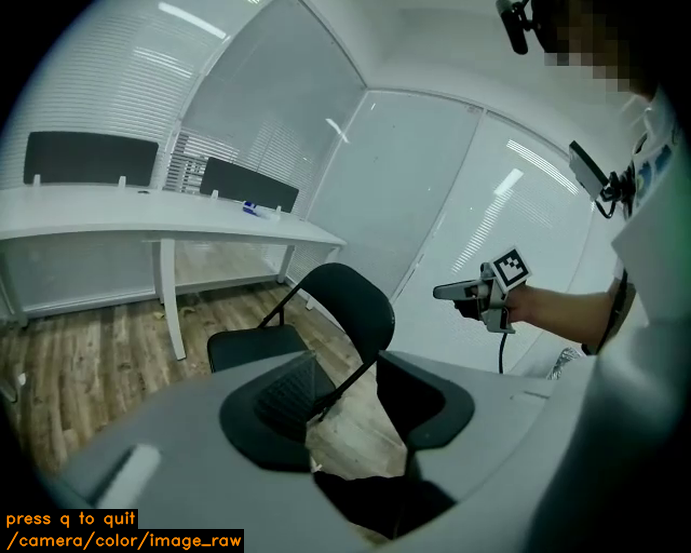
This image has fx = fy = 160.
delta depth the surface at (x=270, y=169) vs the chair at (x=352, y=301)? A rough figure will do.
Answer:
That's about 49 centimetres.
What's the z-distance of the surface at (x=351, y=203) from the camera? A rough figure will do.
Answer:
Around 137 centimetres.
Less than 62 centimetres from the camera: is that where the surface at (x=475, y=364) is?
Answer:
No
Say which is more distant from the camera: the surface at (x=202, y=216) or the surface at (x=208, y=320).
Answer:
Probably the surface at (x=208, y=320).
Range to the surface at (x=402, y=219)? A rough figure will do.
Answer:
I'd estimate 118 centimetres.
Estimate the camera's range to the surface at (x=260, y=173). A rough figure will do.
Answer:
Roughly 101 centimetres from the viewpoint.
